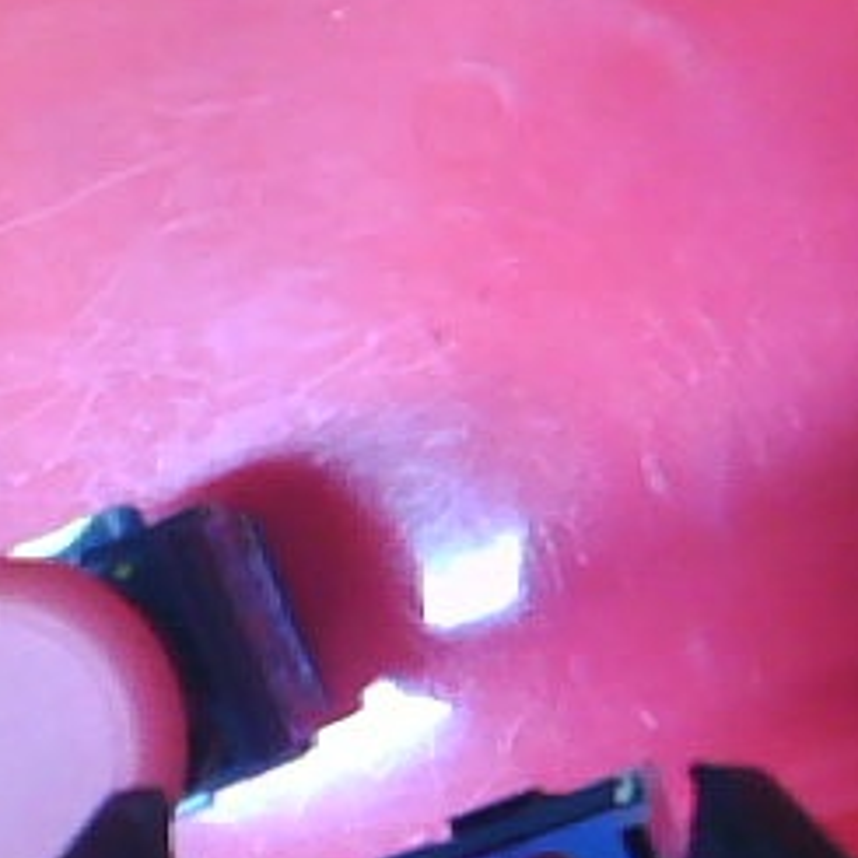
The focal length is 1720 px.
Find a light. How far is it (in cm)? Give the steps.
Position in the image: (471, 583)
Edges: (423, 597), (524, 568)
Size in the image = sqrt((524 - 423)^2 + (597 - 568)^2) = 105 px
True size ≈ 1.5 cm
Depth = focal length * true size / size in the image = 1720 * 1.5 / 105 = 24.6 cm
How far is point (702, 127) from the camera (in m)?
0.24
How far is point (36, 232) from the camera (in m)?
0.26
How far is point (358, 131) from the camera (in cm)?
24.8
